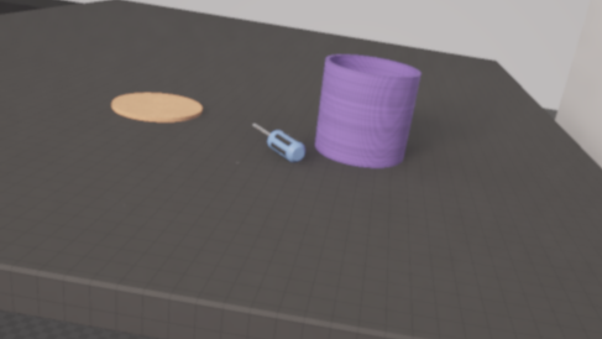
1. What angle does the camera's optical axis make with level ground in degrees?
21°
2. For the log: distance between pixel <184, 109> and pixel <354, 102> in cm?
19.4cm
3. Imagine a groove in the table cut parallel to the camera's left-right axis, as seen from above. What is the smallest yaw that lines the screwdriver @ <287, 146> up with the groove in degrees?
57°
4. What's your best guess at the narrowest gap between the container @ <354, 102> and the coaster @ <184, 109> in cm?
12.7cm
